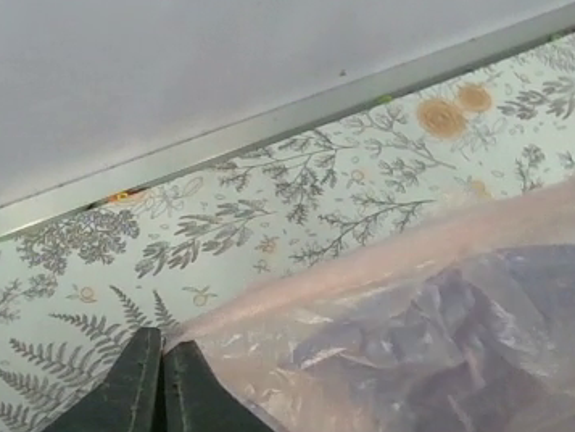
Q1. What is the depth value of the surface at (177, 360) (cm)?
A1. 11.7 cm

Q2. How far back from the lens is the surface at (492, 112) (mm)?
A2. 597 mm

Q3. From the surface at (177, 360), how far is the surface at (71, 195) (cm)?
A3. 37.1 cm

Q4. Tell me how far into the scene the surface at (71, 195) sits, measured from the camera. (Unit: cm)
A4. 46.3 cm

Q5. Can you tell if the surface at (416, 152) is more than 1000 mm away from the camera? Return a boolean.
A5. false

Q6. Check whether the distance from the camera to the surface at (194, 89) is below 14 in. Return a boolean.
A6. false

